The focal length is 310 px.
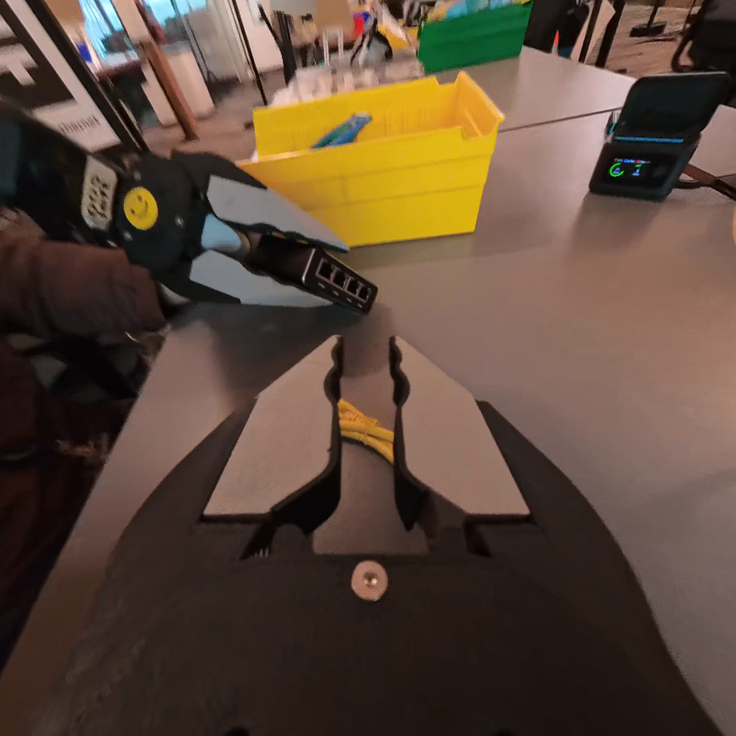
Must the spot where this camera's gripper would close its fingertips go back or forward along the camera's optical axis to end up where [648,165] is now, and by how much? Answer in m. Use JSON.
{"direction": "forward", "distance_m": 0.160}

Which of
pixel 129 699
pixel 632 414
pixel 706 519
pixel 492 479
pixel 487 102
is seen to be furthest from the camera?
pixel 487 102

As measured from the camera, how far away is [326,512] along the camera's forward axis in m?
0.074

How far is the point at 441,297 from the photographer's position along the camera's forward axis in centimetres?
28.3

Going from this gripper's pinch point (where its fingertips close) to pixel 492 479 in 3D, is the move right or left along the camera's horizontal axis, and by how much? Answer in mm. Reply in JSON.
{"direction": "right", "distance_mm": 29}

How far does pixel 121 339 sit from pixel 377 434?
4.454ft

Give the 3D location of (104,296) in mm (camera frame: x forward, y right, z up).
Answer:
(318, -271, 74)

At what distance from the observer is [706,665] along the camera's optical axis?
12.2 centimetres

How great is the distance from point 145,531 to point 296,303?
0.575 feet

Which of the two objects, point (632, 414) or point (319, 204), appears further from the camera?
point (319, 204)

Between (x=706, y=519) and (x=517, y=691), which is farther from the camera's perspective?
(x=706, y=519)

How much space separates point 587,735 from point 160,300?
38.9 cm

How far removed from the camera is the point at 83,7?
3498 mm

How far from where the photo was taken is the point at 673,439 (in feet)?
0.581

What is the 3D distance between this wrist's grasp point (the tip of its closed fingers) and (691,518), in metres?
0.183

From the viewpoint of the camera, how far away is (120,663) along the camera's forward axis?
41mm

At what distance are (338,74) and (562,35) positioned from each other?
3233 mm

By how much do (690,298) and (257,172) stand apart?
0.381 m

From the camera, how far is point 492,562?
0.052m

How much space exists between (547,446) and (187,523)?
0.191m

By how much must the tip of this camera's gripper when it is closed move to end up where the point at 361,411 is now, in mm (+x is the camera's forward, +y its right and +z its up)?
(67, -4, -45)

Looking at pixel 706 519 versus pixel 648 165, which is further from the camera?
pixel 648 165

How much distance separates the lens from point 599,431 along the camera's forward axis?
0.187 m

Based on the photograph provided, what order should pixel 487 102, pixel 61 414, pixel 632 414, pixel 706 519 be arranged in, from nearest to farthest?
pixel 706 519 < pixel 632 414 < pixel 487 102 < pixel 61 414

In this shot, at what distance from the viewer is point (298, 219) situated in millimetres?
202

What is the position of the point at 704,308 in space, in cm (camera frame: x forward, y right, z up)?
(23.2, 25.3, 4.5)

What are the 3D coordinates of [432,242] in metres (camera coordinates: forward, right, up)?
(0.343, 0.071, 0.139)
